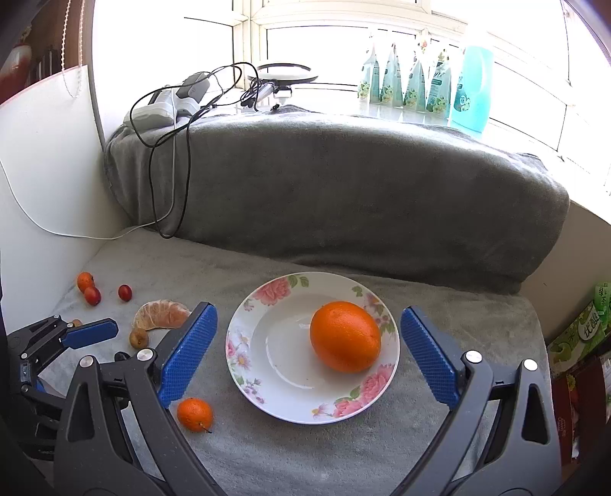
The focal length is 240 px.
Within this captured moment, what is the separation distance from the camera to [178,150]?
29.3 cm

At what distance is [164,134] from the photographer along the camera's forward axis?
0.28 m

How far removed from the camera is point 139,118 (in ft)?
0.97

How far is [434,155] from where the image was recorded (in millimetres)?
223

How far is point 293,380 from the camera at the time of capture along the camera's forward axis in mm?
212

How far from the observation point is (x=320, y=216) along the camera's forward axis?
0.31 m

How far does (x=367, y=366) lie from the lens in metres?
0.20

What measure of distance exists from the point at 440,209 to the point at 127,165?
1.693 feet

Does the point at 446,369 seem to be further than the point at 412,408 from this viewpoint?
No

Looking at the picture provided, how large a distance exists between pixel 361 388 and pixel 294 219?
0.23m

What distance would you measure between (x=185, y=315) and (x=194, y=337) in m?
0.20

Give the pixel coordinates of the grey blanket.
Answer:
(395,445)

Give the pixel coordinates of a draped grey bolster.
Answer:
(343, 182)

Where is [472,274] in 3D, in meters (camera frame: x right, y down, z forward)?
(0.258, 0.052, 0.296)

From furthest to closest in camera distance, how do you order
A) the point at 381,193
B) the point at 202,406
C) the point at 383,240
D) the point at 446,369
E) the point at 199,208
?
the point at 199,208, the point at 383,240, the point at 381,193, the point at 202,406, the point at 446,369

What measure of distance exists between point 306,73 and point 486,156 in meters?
0.64

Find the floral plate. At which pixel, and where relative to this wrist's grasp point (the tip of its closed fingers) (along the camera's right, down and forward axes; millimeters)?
(267, 388), offset (-39, 106, 63)

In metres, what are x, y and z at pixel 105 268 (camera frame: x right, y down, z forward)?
(-0.382, 0.052, 0.325)

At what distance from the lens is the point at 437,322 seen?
0.848 ft

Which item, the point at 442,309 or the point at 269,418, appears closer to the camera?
the point at 269,418
